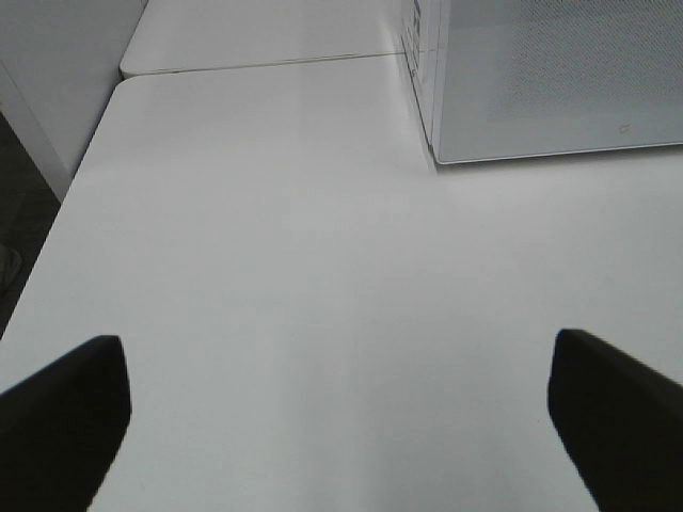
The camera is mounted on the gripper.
Question: gripper pushed 20 inches where it points... still short of the microwave at (x=518, y=79)?
1) No
2) Yes
Answer: 1)

Question: To grab the microwave at (x=518, y=79), do I steer left or right?
1) right
2) left
Answer: 1)

